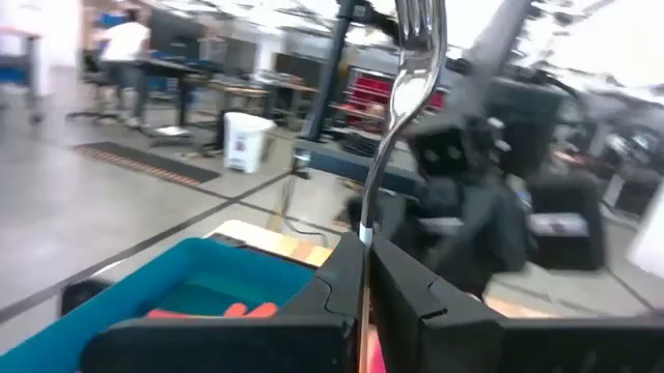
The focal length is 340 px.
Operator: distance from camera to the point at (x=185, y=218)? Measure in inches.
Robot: Its depth is about 99.3 inches.
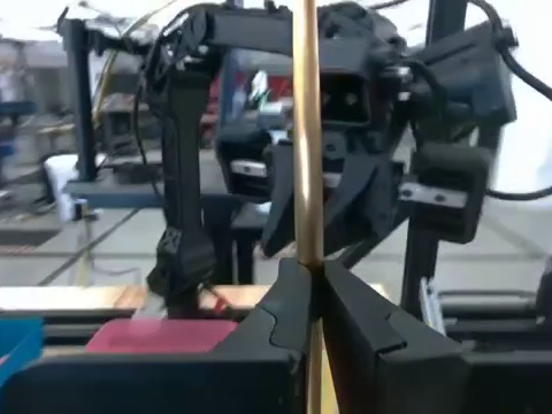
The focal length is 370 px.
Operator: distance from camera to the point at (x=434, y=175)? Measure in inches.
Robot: Its depth is about 8.9 inches.
